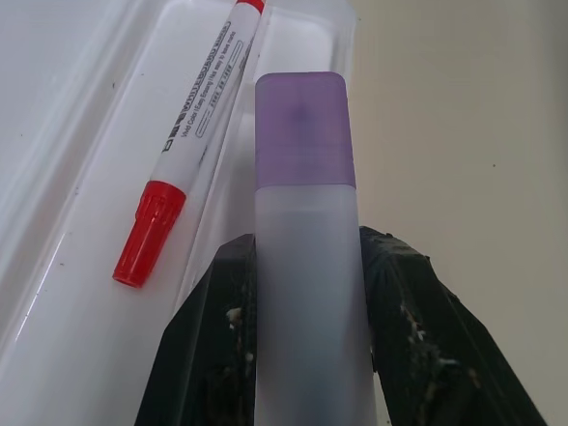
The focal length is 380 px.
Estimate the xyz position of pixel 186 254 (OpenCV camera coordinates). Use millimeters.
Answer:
(-34, 15, 134)

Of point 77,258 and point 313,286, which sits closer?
point 313,286

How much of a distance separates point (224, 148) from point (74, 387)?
9.4cm

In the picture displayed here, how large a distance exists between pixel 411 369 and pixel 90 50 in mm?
164

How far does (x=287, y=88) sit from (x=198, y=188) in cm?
5.5

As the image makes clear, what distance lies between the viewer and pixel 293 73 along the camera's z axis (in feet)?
0.339

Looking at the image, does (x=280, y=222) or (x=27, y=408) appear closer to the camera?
(x=280, y=222)

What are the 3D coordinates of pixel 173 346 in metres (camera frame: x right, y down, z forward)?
(-0.018, 0.022, 0.061)

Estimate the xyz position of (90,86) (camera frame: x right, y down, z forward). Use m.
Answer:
(-0.076, -0.050, 0.147)

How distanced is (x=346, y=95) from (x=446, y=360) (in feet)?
0.241

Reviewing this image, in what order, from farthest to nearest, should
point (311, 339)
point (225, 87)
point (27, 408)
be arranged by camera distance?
1. point (225, 87)
2. point (27, 408)
3. point (311, 339)

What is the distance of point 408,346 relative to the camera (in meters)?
0.065

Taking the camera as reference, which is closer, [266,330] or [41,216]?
[266,330]

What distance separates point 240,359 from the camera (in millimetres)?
61

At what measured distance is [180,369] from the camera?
58 millimetres

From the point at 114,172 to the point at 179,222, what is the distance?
0.109 ft

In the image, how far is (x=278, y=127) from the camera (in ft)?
0.317

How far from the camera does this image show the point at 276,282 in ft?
0.273

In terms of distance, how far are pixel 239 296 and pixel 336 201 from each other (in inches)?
1.36

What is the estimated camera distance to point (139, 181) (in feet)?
0.471

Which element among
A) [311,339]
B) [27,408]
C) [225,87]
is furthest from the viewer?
[225,87]

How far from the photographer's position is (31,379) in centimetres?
11.4

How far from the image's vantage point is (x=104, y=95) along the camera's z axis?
14.9 centimetres
